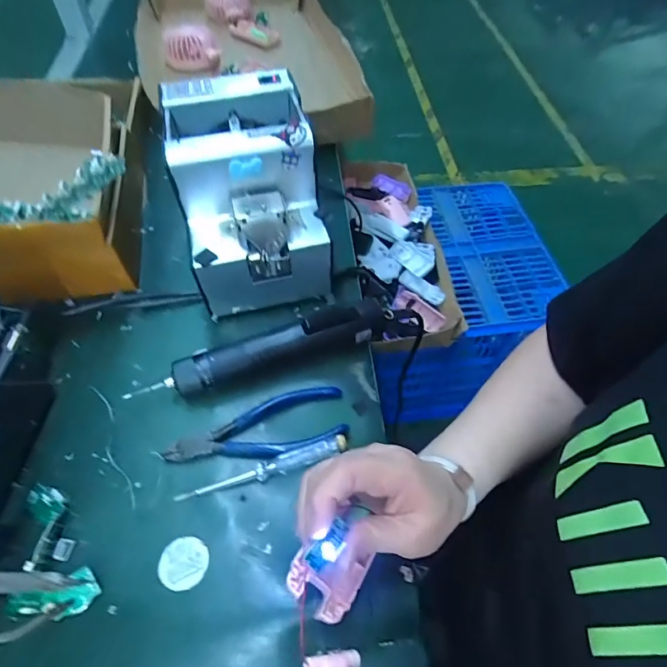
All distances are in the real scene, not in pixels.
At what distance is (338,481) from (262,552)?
117mm

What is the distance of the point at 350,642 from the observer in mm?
292

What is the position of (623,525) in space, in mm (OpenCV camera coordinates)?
(146, 97, 214)

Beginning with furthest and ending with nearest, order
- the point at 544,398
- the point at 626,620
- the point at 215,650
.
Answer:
the point at 544,398 > the point at 215,650 > the point at 626,620

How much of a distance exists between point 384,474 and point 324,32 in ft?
2.498

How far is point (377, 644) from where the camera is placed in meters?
0.292

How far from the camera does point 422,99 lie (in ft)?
6.771

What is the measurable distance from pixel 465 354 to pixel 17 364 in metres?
0.800

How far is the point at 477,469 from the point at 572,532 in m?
0.101

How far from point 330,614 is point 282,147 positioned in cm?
34.5

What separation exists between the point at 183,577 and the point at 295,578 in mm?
91

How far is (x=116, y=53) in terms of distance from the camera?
73.1 centimetres

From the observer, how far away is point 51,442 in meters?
0.355

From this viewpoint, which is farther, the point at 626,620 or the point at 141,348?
the point at 141,348

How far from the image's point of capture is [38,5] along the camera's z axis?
681 mm

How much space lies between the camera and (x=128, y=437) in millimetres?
353

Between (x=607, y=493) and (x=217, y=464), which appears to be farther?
(x=217, y=464)

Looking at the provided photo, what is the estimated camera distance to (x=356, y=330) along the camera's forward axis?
395 millimetres

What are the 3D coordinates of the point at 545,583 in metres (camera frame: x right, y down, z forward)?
(0.129, 0.152, 0.258)

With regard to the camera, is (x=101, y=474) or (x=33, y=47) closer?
(x=101, y=474)

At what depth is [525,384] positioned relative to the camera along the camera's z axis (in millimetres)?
387

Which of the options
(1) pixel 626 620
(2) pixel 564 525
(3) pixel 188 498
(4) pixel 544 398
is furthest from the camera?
(4) pixel 544 398

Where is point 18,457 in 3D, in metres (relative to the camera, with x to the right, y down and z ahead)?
(-0.254, 0.100, 0.343)
